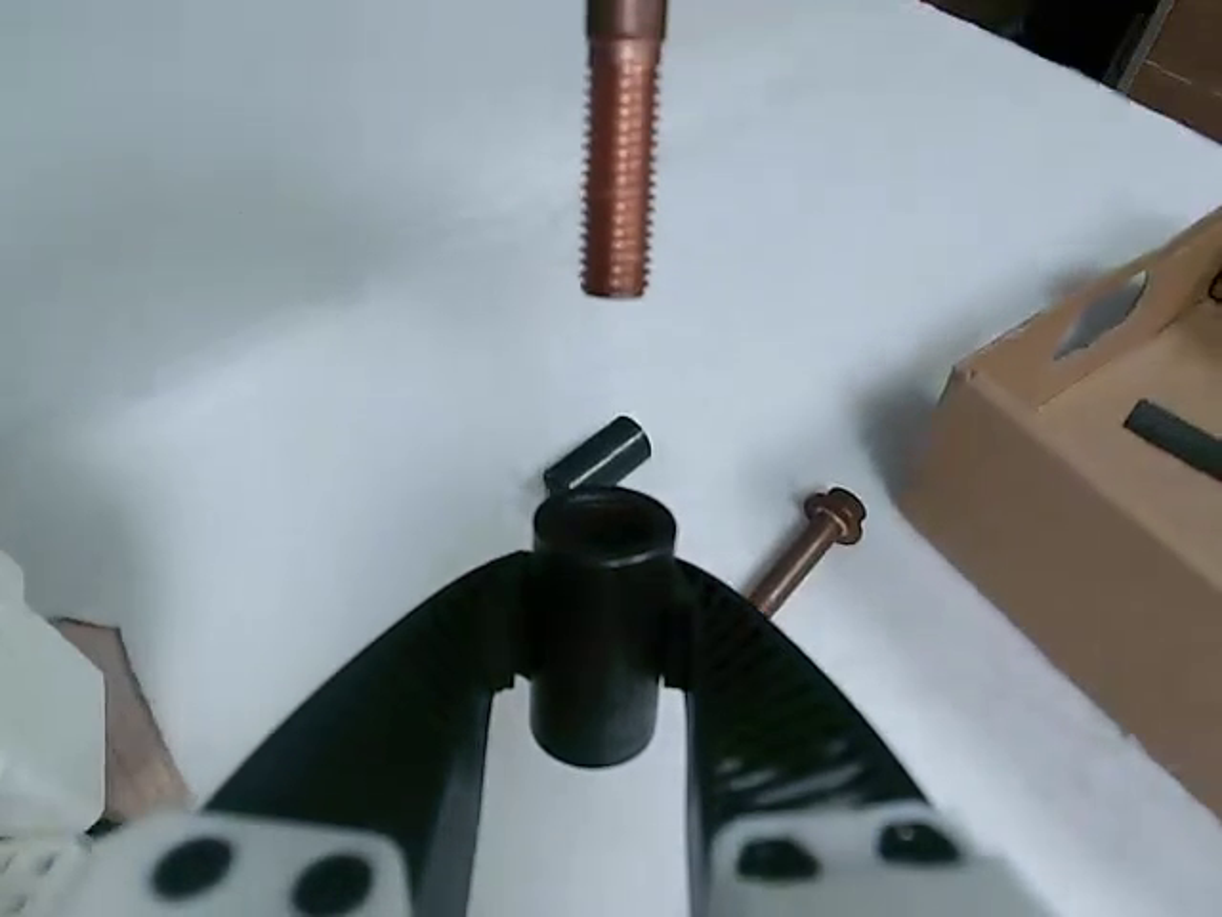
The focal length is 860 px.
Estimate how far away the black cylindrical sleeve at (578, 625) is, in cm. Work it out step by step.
True size ≈ 1.9 cm
Opposite edges: (529, 620), (660, 634)
Size in the image = √((660 - 529)² + (634 - 620)²) = 132 px
Distance from the camera = focal length · true size / size in the image = 860 · 1.9 / 132 = 12.4 cm
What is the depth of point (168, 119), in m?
0.395
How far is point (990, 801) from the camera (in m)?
0.233
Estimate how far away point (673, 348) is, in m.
0.329
